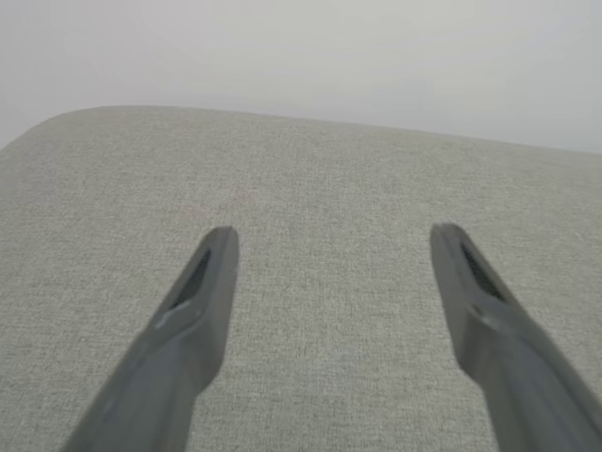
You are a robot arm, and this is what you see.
### Judge whether pixel (440, 397) lies more than 21 inches away from the camera. (Y/N)
N

### How far is pixel (261, 90) from pixel (345, 130), in inches? Number only.
8.1

### Distance, pixel (188, 160) to pixel (398, 143), in inches? Number only.
7.4

### Report the depth value at pixel (188, 160). Use inches. Number only.
15.7

### Estimate, in the real 3D scene, the distance from pixel (559, 381) to pixel (440, 397). Use inches. Number only.
7.2

### Depth reading at pixel (559, 381), in inches? Number only.
2.5

